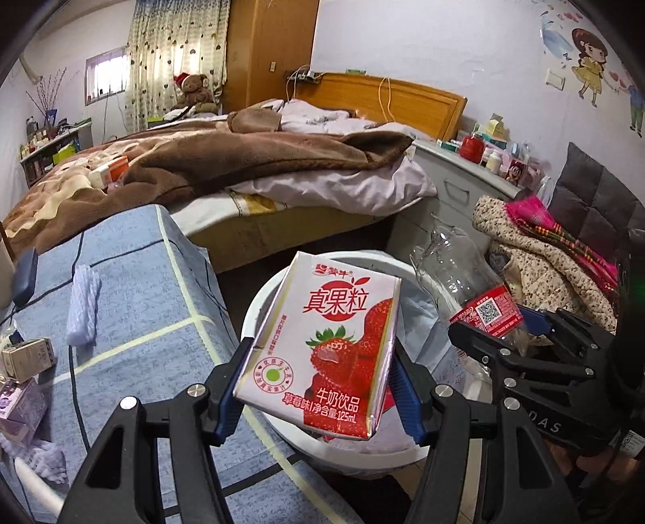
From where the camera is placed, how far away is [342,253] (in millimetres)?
296

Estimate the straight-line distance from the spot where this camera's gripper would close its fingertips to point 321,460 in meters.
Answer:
0.093

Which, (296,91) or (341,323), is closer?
(341,323)

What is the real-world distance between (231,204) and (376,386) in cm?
60.3

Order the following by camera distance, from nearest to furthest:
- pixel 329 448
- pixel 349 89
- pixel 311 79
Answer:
pixel 329 448 < pixel 349 89 < pixel 311 79

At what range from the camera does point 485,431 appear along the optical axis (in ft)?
0.190

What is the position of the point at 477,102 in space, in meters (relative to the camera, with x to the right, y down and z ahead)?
(0.745, -0.827, 0.770)

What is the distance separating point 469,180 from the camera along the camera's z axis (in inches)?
24.04

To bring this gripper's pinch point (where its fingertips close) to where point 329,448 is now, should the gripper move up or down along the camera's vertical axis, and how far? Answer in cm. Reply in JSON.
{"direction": "down", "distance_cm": 8.4}

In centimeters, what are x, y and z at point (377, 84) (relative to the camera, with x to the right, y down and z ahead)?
(33.2, -110.1, 106.1)

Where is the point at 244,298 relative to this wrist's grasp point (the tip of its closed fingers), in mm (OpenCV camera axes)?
(-254, 36, 680)

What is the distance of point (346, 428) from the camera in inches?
2.76

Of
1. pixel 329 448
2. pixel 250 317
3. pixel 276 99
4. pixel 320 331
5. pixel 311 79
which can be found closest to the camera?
pixel 320 331

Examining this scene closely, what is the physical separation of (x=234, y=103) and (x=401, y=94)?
1.521m

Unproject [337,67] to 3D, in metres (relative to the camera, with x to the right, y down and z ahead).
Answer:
(0.130, -1.527, 1.314)

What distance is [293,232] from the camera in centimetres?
70.5

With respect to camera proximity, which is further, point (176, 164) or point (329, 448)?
point (176, 164)

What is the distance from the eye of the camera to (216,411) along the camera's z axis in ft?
0.217

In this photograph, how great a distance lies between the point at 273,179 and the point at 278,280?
0.441 metres

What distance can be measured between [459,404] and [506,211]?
0.612 m

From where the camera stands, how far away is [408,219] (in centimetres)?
87.3

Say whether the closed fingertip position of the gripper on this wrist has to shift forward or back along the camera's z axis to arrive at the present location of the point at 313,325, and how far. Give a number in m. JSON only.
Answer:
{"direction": "back", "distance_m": 0.039}

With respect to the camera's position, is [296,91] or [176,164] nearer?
[176,164]

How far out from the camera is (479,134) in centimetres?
77.6

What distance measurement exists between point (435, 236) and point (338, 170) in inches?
22.67

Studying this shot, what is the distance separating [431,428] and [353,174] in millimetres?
732

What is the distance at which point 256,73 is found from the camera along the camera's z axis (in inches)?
53.75
